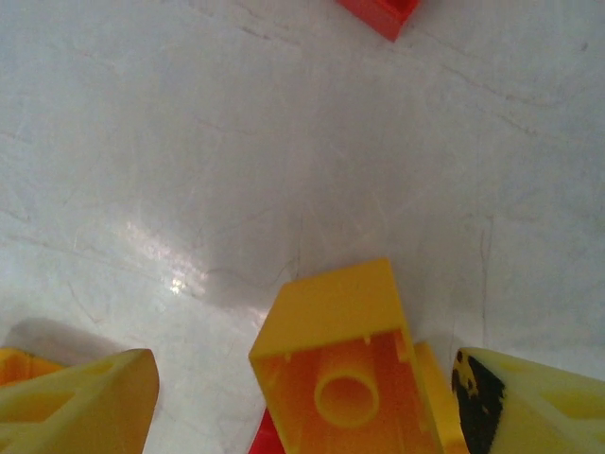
The scene depth at the yellow-orange lego at <333, 357> is 0.08 metres.
In image space, the end effector points at the yellow-orange lego at <333, 357> after moving up.
